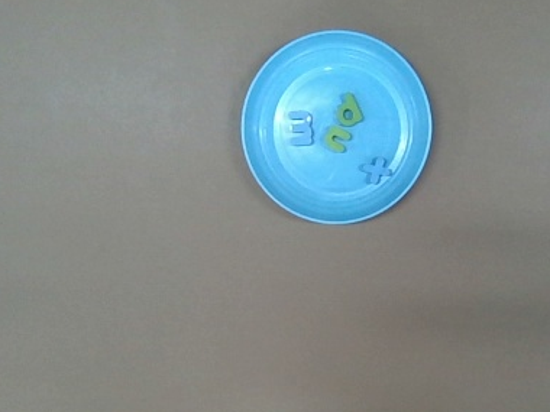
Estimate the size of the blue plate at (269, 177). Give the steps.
Physical span ≈ 20.0 cm
Edges: (336, 31), (336, 224)
Apparent span = 224 − 31 = 193 px
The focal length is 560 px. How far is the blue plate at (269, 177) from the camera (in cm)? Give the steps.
Distance = focal length × physical span ÷ apparent span = 560 × 20.0 ÷ 193 = 58.0 cm
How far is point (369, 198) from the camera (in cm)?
61.0
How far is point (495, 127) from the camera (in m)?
0.60
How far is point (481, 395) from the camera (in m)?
0.66
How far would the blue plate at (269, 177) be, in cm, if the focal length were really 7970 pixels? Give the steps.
Distance = focal length × physical span ÷ apparent span = 7970 × 20.0 ÷ 193 = 825.9 cm
